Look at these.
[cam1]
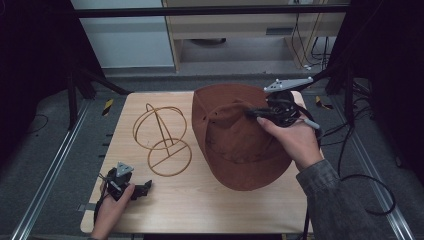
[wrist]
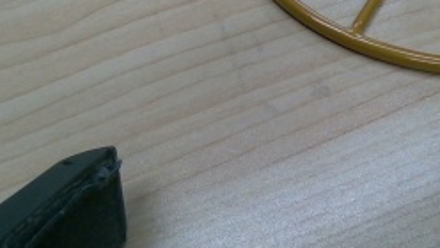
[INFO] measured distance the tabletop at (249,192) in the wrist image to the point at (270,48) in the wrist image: 1.9 inches
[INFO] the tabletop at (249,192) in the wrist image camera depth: 4.2 inches
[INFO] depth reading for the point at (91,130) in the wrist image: 4.8 inches
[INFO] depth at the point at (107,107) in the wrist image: 4.9 inches
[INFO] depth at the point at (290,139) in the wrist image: 4.4 inches
